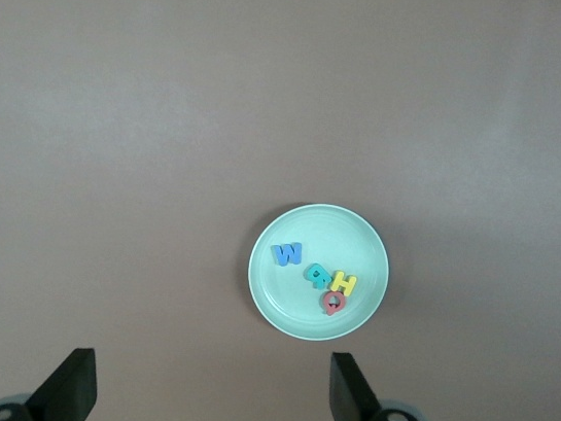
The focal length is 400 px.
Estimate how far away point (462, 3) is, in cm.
54.6
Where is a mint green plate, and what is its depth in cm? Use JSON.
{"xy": [340, 242], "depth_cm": 58.4}
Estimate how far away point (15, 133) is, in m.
0.57
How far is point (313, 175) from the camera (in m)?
0.58
